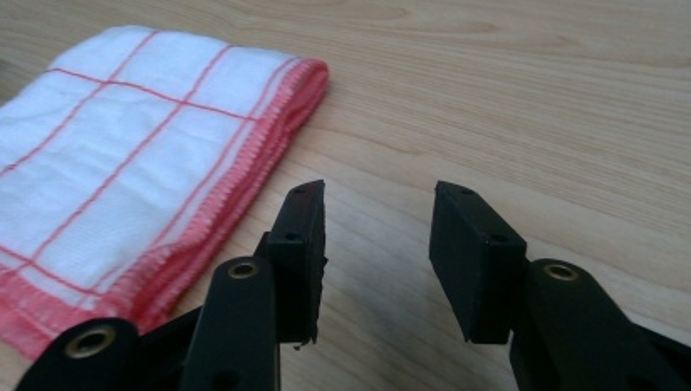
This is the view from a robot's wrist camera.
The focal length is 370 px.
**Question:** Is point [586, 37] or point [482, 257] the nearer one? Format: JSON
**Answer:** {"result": "point [482, 257]"}

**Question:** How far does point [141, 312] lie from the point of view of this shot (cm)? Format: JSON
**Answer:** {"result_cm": 11}

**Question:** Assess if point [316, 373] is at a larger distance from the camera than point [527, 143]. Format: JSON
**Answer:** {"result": false}

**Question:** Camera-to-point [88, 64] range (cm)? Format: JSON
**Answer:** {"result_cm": 18}

